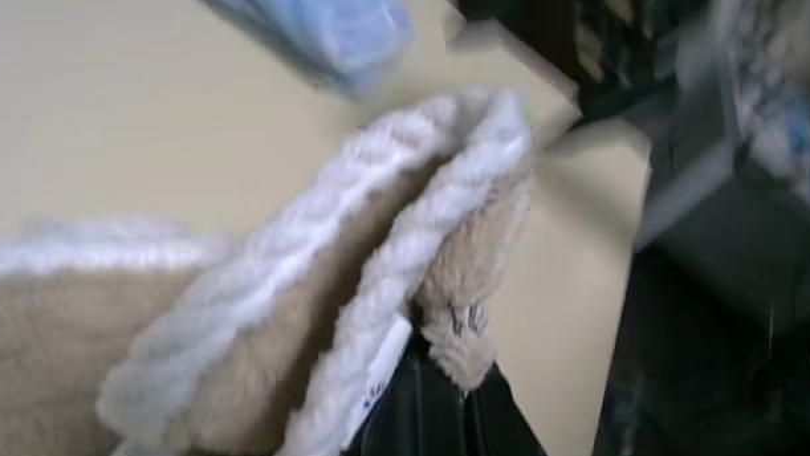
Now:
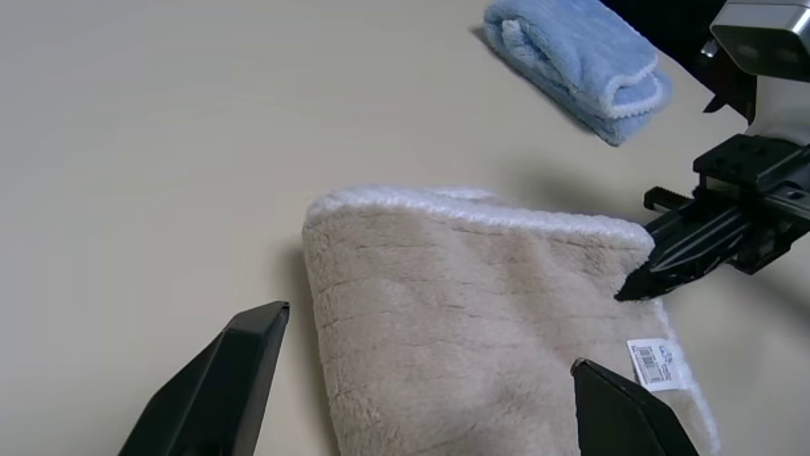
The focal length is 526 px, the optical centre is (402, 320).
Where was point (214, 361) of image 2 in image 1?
on the gripper
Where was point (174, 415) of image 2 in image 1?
on the gripper
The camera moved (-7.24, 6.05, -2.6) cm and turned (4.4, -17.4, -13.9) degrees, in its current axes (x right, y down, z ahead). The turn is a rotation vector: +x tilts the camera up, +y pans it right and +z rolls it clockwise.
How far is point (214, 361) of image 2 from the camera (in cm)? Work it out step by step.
Same point in image 1: it moves with the camera, so can't triangulate
Estimated depth ≈ 9.3 cm
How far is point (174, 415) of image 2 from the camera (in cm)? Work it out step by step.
Same point in image 1: it moves with the camera, so can't triangulate
Estimated depth ≈ 8.1 cm
